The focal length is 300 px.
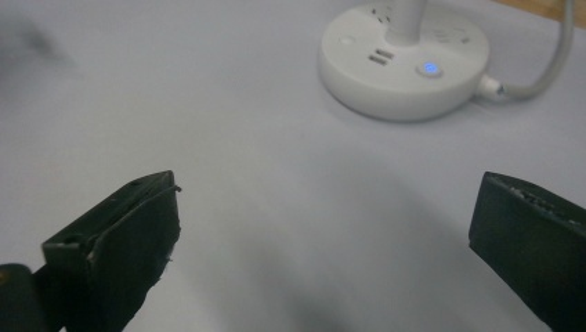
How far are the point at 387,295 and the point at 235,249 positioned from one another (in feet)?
0.264

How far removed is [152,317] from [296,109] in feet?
0.509

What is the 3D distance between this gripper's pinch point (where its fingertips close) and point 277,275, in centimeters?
6.6

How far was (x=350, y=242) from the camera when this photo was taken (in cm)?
15.9

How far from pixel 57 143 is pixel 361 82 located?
0.732 feet

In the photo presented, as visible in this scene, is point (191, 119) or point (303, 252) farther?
point (191, 119)

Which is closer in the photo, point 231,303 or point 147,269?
point 147,269

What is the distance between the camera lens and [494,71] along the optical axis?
231mm

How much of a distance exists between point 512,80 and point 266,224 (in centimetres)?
21.1

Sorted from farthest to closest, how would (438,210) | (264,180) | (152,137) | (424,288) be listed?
(152,137), (264,180), (438,210), (424,288)

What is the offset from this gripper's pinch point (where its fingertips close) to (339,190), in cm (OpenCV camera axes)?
(1.9, 0.8, 6.6)

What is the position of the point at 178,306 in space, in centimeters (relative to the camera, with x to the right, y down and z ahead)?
(-5.6, 6.9, 14.7)

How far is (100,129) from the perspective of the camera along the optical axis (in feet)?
0.741

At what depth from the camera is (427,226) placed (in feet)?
0.530

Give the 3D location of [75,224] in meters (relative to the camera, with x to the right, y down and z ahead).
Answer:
(-0.044, 0.012, 0.061)

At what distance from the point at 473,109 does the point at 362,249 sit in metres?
0.132

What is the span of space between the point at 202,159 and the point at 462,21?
8.45 inches

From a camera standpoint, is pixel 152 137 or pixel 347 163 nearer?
pixel 347 163

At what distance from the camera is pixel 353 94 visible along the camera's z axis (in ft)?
0.653

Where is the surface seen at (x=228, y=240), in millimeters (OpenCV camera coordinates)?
(-35, 41, 166)

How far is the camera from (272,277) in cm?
15.2

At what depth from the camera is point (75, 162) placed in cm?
20.9

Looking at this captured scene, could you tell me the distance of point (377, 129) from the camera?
0.671ft

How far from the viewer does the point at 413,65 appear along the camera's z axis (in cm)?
19.4

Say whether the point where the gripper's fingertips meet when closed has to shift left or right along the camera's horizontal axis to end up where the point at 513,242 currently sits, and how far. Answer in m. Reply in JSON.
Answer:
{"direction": "right", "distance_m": 0.046}

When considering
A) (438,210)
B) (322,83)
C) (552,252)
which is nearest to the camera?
(552,252)

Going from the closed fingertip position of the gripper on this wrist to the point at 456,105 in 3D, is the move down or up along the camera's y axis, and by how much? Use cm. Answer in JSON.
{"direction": "up", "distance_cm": 4.5}
